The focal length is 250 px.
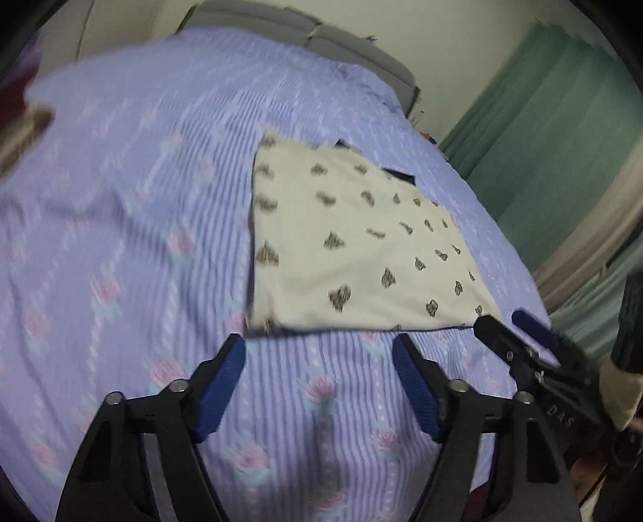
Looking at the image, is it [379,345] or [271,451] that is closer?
[271,451]

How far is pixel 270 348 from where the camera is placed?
0.467 ft

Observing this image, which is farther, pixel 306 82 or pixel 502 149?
pixel 502 149

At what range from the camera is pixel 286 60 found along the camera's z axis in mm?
847

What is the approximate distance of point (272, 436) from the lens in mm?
116

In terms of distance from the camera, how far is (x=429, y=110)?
1.734 m

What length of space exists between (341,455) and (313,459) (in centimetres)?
1.9

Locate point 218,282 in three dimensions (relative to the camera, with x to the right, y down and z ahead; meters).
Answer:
(-0.063, 0.006, 0.148)

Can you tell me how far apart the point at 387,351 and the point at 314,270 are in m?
0.083

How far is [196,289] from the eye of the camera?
140 millimetres

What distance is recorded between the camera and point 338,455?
12.3 cm

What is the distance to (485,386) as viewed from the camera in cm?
22.4

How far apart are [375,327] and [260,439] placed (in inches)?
4.55

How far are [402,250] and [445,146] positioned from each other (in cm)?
229.1

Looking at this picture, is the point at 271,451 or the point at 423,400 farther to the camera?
the point at 271,451

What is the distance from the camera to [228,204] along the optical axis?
0.183m

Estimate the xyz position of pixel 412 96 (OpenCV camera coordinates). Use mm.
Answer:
(722, -1366, 1452)
